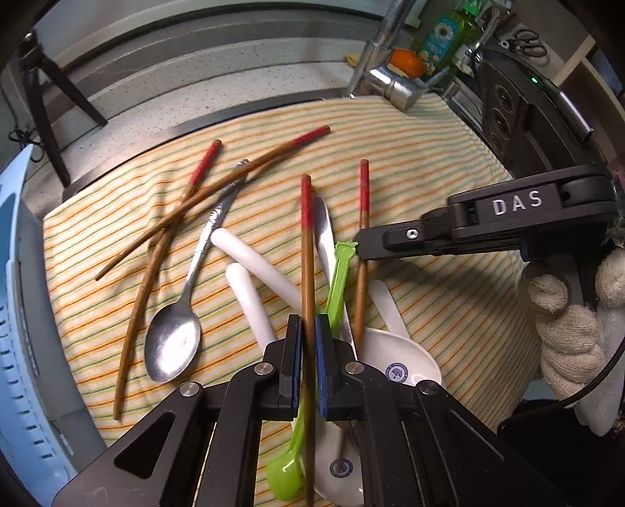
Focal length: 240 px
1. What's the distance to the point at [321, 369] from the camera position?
Depth: 8.0 cm.
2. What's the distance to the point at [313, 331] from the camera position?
Depth: 11.5 cm.
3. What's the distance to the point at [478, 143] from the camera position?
Depth: 25.6 cm.
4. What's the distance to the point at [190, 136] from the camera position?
Depth: 16.5 cm.
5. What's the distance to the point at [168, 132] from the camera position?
Depth: 20.8 cm.
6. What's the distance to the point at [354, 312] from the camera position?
Depth: 14.2 cm.
